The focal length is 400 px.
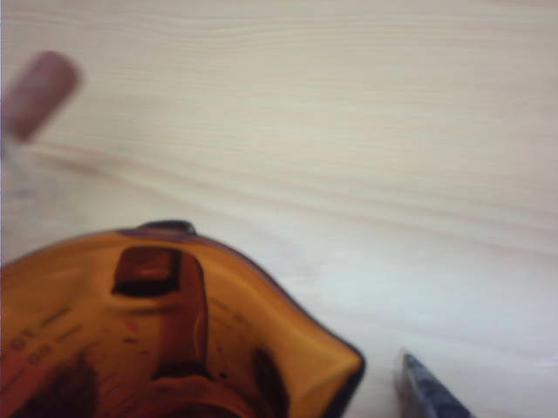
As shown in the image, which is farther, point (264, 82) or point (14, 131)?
point (264, 82)

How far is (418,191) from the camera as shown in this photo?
0.146m

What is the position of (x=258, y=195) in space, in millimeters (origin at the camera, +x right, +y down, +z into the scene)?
(-10, -5, 156)

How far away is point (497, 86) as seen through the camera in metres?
0.176

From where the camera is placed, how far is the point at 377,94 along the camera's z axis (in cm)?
18.5

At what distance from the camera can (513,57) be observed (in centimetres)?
18.7

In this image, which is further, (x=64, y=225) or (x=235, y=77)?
(x=235, y=77)

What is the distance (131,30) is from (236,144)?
0.151 meters

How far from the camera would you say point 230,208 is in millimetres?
154

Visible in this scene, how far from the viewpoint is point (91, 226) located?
15.8cm

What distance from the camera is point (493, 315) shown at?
11.5 centimetres

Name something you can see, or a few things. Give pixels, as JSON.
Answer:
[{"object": "amber cup", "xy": [173, 331]}]

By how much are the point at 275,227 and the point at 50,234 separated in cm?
8.9

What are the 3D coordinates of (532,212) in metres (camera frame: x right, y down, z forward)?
(0.084, 0.001, 0.134)

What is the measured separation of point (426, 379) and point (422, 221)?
6.0cm

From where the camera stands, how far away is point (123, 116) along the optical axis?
20.4 centimetres

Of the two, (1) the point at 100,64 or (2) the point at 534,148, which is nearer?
(2) the point at 534,148

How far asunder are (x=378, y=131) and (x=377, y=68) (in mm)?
47
